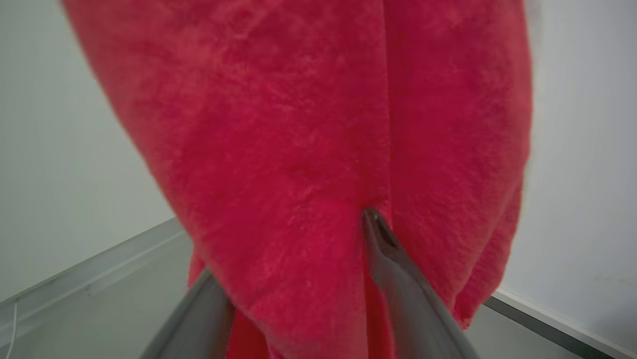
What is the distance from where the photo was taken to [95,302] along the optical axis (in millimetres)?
563

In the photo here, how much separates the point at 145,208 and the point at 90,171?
0.512ft

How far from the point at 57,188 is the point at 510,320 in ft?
3.417

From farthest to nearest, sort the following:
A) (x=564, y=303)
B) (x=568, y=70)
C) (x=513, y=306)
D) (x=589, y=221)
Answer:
(x=513, y=306) → (x=564, y=303) → (x=589, y=221) → (x=568, y=70)

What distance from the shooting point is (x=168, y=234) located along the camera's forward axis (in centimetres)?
73.6

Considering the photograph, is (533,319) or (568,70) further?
(533,319)

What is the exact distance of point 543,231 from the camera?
45.3 centimetres

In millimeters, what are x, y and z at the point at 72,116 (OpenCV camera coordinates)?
(-509, -172, 482)

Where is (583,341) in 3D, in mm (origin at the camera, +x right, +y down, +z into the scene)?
(561, 300, 474)

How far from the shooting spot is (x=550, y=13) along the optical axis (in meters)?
0.321

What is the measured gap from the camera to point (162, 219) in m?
0.706

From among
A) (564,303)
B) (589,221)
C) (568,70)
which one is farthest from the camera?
(564,303)

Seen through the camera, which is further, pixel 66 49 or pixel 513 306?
pixel 513 306

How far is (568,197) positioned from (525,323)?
31.1cm

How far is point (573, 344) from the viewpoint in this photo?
1.561 ft

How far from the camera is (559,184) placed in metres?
0.404

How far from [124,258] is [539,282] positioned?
101.6 cm

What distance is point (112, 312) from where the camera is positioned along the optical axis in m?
0.538

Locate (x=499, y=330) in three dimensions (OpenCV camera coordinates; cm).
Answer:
(40.1, 28.9, 52.0)

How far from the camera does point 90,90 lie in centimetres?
49.0

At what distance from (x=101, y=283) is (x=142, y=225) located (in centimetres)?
17.4

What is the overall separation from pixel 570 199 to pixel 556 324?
0.997ft
